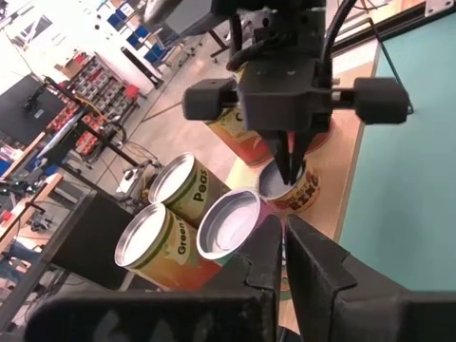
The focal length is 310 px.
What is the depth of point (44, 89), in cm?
281.3
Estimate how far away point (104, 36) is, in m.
5.13
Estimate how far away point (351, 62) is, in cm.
43.6
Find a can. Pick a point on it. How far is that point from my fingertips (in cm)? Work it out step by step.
Where the fingertips would meet: at (283, 227), depth: about 11.0 cm
Can: at (155, 252), depth: about 26.6 cm
Ahead = object depth - fingertip depth = 26.6 - 11.0 = 15.6 cm
Right of the fingertips: about -9.6 cm
Down from the fingertips: about 4.9 cm
Distance = sqrt(ahead^2 + right^2 + down^2) = sqrt(15.6^2 + (-9.6)^2 + 4.9^2) = 19.0 cm
